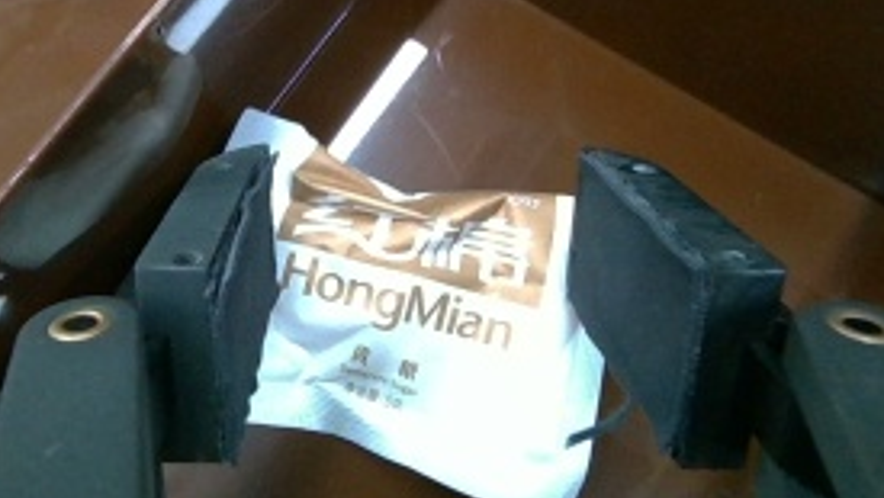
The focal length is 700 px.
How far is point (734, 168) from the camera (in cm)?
11.8
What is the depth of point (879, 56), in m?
0.091
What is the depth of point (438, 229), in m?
0.109
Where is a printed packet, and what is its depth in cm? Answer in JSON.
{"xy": [435, 364], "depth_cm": 10.6}
